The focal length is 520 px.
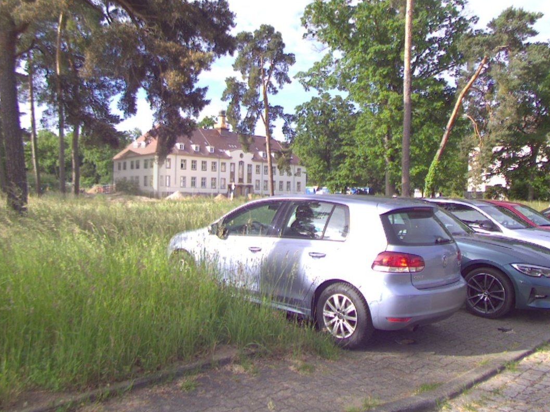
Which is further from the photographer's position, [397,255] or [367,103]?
[367,103]

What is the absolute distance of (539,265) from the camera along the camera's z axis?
659 centimetres

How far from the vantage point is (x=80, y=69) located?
7.53m

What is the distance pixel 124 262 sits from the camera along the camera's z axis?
15.4 ft

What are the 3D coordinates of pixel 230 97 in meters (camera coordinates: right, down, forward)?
(-5.40, -12.59, 61.70)

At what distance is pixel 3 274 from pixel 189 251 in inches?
63.2

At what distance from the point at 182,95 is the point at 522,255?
657 centimetres

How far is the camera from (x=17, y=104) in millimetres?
12262

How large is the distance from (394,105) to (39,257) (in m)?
49.3

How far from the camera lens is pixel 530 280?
254 inches

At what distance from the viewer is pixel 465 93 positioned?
5350 centimetres

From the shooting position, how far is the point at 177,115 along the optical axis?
31.7 ft

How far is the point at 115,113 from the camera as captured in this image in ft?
164

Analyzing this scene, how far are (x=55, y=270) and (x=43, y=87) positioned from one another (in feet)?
28.2

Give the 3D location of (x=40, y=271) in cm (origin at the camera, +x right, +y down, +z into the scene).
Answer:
(-194, 52, 421)

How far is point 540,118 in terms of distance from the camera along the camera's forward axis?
62307 millimetres

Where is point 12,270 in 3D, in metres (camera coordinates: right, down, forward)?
(-2.13, 0.50, 4.13)

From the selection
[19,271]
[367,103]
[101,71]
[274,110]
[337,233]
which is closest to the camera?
[19,271]

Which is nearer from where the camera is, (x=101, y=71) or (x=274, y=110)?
(x=101, y=71)

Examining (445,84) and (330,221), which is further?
(445,84)

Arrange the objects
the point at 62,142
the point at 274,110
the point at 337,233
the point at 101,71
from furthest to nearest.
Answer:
the point at 274,110 > the point at 62,142 > the point at 101,71 > the point at 337,233

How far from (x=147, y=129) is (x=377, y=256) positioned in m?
5.65

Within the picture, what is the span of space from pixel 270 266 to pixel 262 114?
58.2 metres
